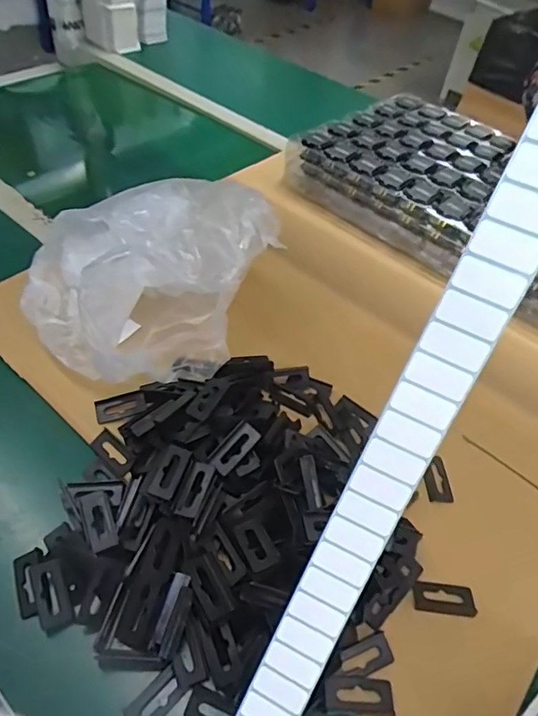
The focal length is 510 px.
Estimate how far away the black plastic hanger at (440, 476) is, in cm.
47.3
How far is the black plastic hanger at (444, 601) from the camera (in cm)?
40.5
